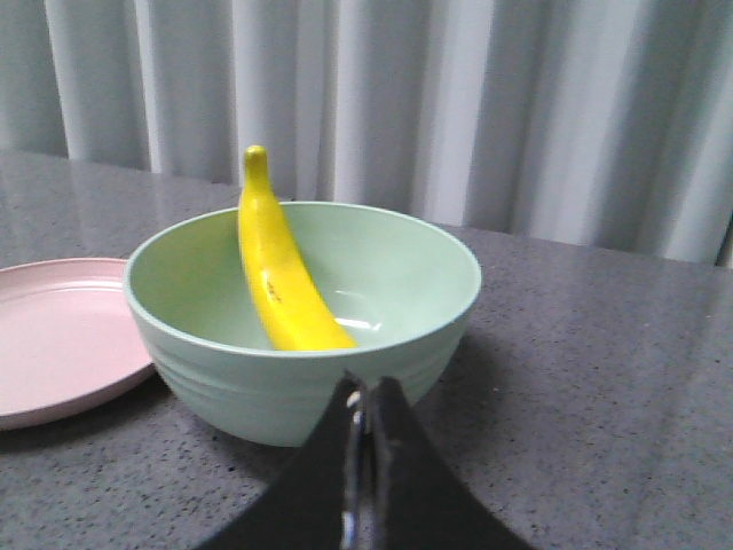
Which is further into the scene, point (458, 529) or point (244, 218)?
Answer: point (244, 218)
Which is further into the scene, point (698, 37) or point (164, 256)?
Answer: point (698, 37)
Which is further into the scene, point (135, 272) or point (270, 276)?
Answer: point (270, 276)
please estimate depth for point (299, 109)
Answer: It's 700 millimetres away.
